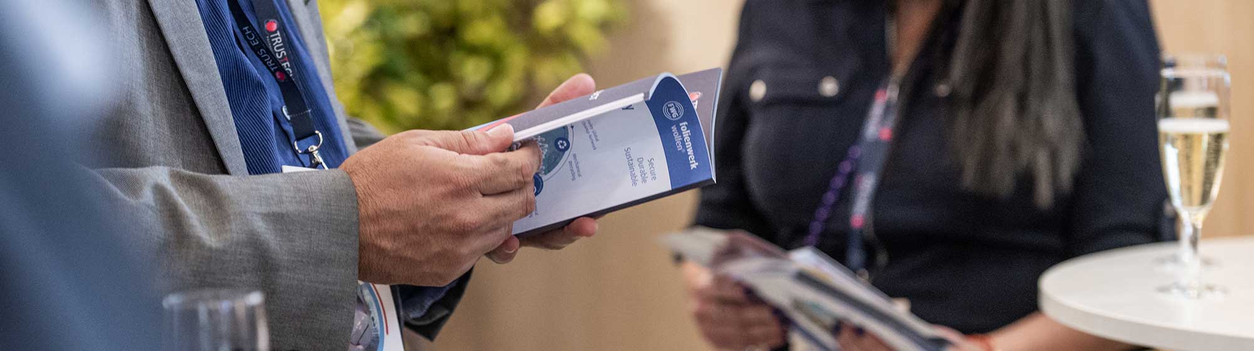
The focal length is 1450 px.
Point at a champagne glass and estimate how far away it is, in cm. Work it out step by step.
Position in the image: (1192, 153)
Edge pixels: (1190, 296), (1195, 55)
Size in the image = √((1195 − 1190)² + (296 − 55)²) = 241 px
Physical size ≈ 21.0 cm
Distance = focal length × physical size ÷ size in the image = 1450 × 21.0 ÷ 241 = 126.3 cm
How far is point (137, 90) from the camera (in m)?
0.958
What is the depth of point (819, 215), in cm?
183.6
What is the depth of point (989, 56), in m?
1.744
